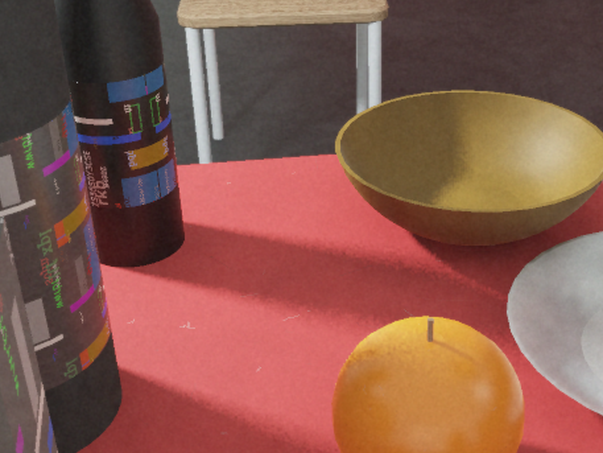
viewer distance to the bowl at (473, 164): 65.2 centimetres.
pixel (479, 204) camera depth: 61.5 centimetres.
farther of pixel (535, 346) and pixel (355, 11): Pixel (355, 11).
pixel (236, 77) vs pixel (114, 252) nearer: Pixel (114, 252).
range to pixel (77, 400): 43.2 centimetres.
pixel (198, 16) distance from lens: 200.2 centimetres.
